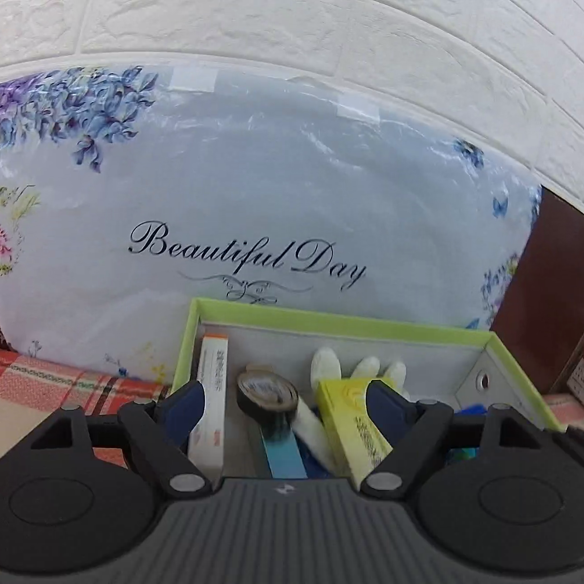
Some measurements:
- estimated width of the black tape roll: 5 cm
